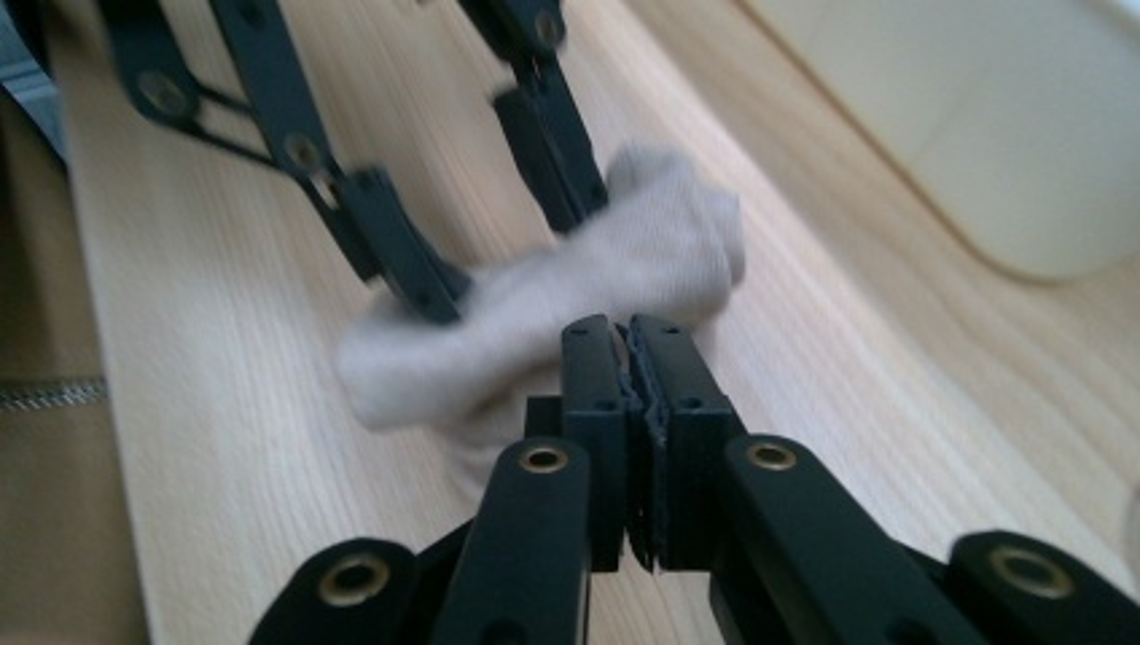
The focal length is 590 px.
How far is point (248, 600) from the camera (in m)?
0.14
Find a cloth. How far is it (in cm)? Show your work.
Position in the image: (652, 262)
Edge pixels: (380, 429), (705, 186)
Size in the image = sqrt((705 - 380)^2 + (429 - 186)^2) = 406 px
True size ≈ 7.4 cm
Depth = focal length * true size / size in the image = 590 * 7.4 / 406 = 10.8 cm
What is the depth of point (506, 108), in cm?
14.0
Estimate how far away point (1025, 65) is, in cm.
14.4
